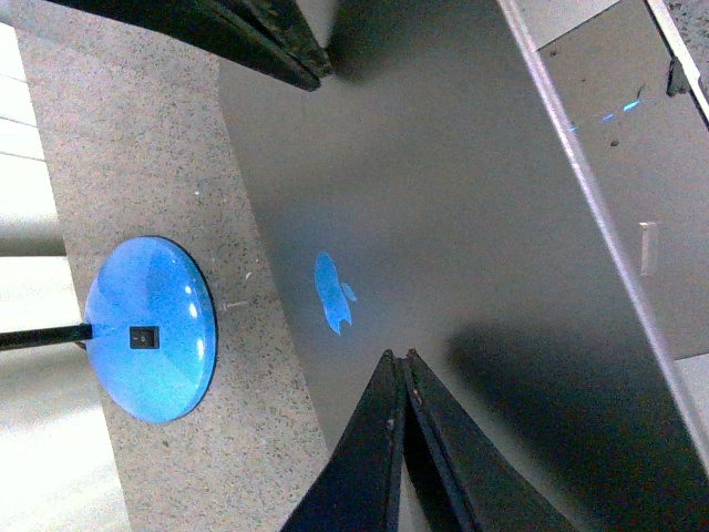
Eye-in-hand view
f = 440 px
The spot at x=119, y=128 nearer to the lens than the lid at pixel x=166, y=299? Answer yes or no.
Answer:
No
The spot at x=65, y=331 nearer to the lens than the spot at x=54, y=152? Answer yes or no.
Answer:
Yes
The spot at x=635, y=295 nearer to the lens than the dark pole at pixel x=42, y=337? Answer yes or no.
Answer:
Yes
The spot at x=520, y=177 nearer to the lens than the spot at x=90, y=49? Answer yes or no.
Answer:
Yes
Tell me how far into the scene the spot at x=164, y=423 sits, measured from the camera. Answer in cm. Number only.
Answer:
33.4
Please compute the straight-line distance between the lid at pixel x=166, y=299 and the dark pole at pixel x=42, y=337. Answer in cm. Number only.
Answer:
9.1
